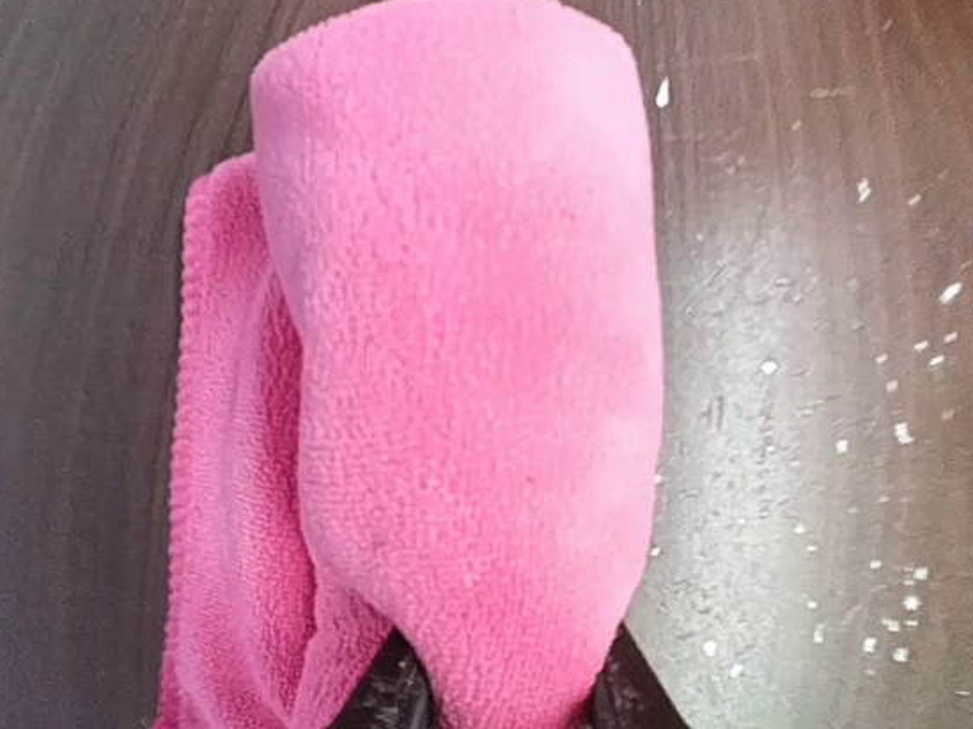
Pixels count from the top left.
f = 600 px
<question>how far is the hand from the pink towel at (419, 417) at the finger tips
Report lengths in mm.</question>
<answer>Looks like 50 millimetres.</answer>
